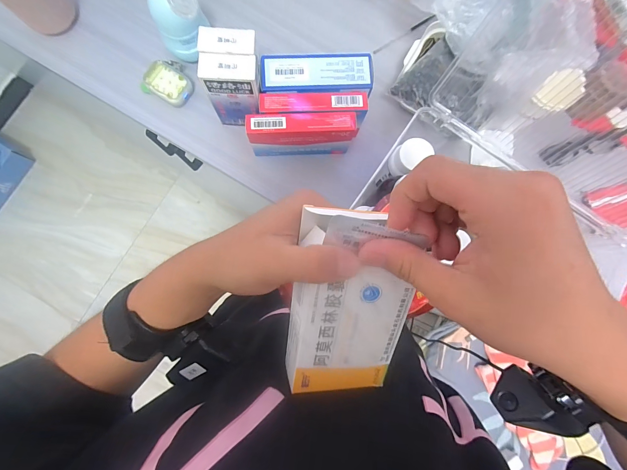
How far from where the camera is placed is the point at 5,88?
1.286 m

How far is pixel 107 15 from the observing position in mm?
462

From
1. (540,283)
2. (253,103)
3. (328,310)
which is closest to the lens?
(540,283)

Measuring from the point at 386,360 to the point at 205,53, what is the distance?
1.236 ft

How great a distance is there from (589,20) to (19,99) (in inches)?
75.68

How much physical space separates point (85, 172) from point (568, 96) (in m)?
1.660

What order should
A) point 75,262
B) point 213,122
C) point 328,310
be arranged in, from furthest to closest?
point 75,262 → point 213,122 → point 328,310

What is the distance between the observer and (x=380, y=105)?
478 millimetres

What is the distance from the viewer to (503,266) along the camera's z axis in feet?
0.415

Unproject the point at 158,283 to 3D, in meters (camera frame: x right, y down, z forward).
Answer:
(-0.111, 0.035, 0.213)

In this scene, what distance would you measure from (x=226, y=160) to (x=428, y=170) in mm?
379

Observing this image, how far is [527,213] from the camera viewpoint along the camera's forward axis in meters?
0.119

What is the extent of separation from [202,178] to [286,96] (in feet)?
3.563

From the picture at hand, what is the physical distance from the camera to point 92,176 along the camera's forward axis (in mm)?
1339

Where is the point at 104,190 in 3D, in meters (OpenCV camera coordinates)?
(-0.944, -0.199, 1.335)

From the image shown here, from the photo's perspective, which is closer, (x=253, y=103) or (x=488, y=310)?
(x=488, y=310)

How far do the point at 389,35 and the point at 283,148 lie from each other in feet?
0.868

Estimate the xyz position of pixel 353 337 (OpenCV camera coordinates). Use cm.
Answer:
(2.7, 6.9, 20.2)

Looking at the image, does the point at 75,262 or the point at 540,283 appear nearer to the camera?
the point at 540,283

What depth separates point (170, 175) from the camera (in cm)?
130.3

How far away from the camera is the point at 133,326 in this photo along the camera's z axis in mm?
208

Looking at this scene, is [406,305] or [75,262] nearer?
[406,305]

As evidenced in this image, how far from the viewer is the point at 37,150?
1.317 m
